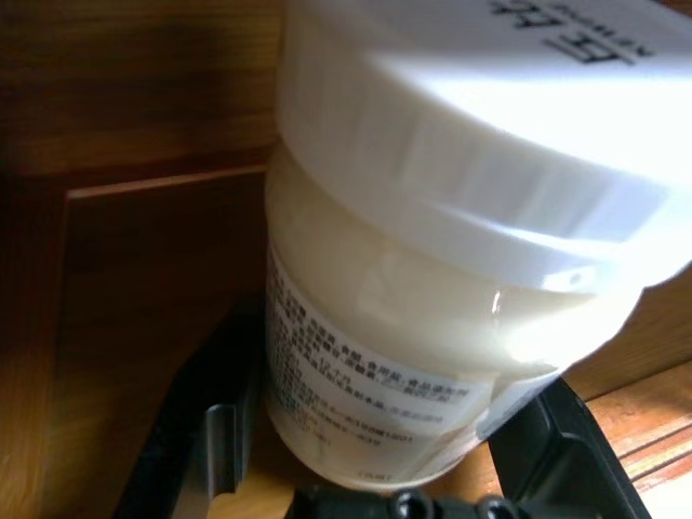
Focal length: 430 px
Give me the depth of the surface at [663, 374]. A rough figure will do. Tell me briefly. 121 mm or so.
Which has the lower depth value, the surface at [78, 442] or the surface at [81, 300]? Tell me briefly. The surface at [78, 442].
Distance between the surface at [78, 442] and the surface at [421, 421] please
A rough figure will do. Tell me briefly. About 76 mm.
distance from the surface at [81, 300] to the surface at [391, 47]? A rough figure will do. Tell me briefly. Roughly 106 mm.
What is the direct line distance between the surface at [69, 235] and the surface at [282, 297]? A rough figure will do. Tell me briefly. 96 mm or so.
